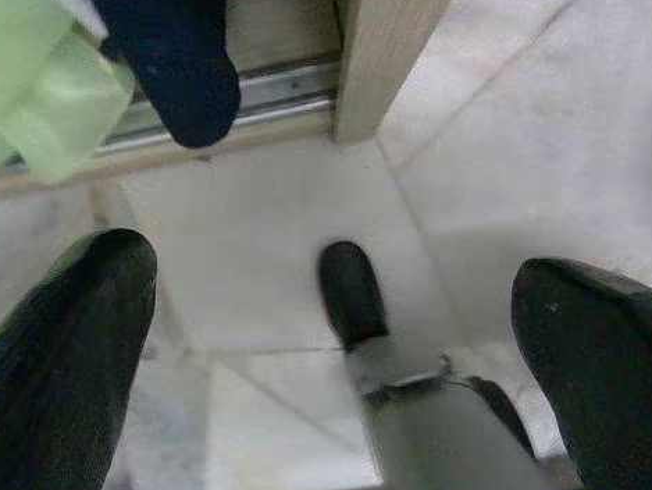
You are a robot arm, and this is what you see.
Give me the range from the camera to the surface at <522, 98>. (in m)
0.668 m
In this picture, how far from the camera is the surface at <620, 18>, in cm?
65.9 cm
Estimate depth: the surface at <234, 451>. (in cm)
68.3 cm
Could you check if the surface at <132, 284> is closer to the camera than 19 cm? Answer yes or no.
yes
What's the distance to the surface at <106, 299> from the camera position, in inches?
3.1 in
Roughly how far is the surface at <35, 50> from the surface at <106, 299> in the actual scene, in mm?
285 mm
